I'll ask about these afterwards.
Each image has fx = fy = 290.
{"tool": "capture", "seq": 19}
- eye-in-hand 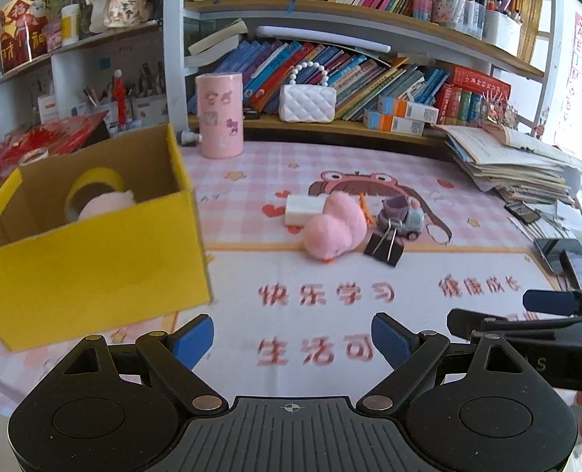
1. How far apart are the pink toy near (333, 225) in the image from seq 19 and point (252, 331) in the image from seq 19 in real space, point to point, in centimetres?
13.3
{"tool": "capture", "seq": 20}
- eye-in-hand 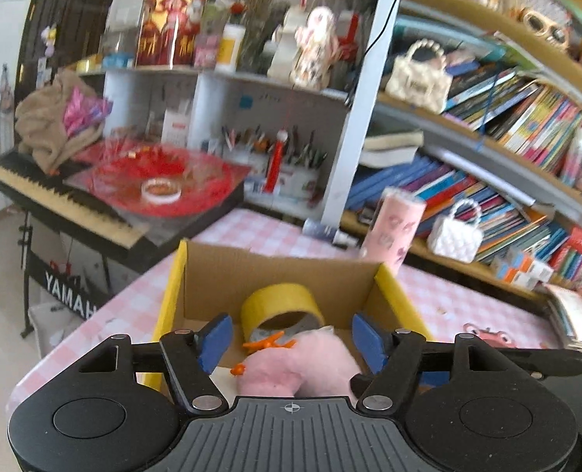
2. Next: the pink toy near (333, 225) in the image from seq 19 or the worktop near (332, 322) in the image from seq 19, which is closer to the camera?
worktop
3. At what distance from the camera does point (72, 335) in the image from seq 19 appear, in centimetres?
20.3
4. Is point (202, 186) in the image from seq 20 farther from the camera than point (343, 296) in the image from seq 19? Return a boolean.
true
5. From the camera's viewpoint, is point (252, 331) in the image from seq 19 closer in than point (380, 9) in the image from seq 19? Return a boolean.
true
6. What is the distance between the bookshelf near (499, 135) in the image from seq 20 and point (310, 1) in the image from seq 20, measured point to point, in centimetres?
59.0
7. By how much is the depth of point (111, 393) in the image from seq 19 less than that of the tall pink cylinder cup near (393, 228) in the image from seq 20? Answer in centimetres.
42.0
